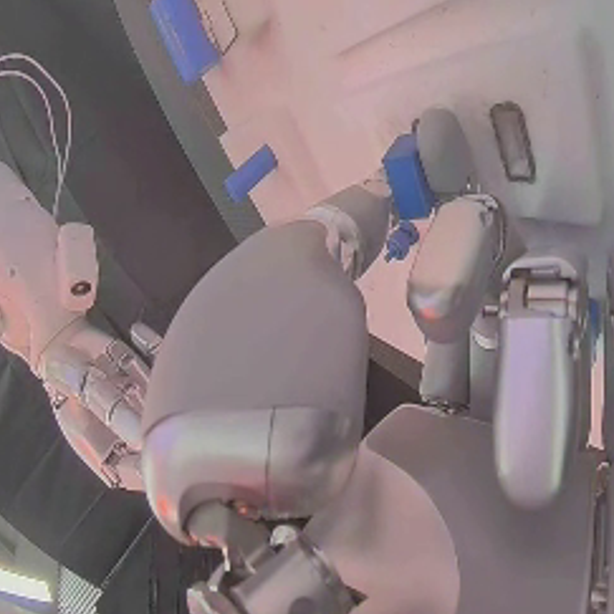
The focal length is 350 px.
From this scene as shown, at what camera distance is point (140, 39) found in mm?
459

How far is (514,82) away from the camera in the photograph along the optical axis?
73 mm

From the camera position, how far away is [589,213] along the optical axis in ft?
0.250

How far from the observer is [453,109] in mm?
96

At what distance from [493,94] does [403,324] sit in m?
0.212

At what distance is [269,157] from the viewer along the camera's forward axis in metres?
0.231

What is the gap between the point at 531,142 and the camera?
0.079 metres

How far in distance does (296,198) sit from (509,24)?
190mm

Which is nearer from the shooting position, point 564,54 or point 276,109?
point 564,54

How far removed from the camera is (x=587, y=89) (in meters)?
0.058

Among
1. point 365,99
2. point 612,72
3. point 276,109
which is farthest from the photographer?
point 276,109

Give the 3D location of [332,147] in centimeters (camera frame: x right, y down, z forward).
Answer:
(1.2, -7.1, 18.5)

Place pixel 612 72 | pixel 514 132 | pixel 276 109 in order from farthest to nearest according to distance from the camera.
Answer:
1. pixel 276 109
2. pixel 514 132
3. pixel 612 72

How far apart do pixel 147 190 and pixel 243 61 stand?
0.967 m

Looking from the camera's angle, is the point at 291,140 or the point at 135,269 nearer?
the point at 291,140

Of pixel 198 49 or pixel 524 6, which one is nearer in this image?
pixel 524 6

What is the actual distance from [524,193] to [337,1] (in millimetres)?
90

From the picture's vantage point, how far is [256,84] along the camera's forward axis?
218 millimetres

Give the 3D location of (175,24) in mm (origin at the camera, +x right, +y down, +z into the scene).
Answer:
(-108, -156, 214)

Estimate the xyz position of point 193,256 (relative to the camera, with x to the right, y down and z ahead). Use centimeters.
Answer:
(-39.4, -12.5, 118.1)

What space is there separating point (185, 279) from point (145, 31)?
82.2 cm

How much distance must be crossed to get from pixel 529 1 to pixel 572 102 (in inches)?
0.99

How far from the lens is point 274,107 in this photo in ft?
0.695
